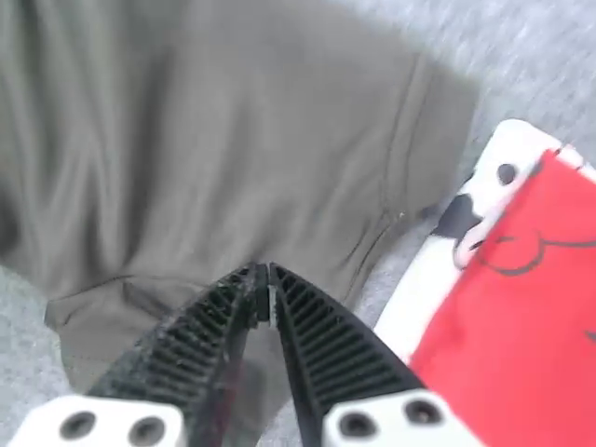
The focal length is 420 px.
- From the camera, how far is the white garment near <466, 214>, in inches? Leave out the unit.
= 7.2
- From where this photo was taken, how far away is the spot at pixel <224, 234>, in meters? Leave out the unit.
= 0.197
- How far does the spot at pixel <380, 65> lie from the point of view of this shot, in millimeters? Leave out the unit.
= 183
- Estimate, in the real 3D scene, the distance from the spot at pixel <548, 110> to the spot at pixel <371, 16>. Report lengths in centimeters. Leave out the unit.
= 9.1
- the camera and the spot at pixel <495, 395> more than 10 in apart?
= no
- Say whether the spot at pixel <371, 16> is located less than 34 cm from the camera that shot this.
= yes
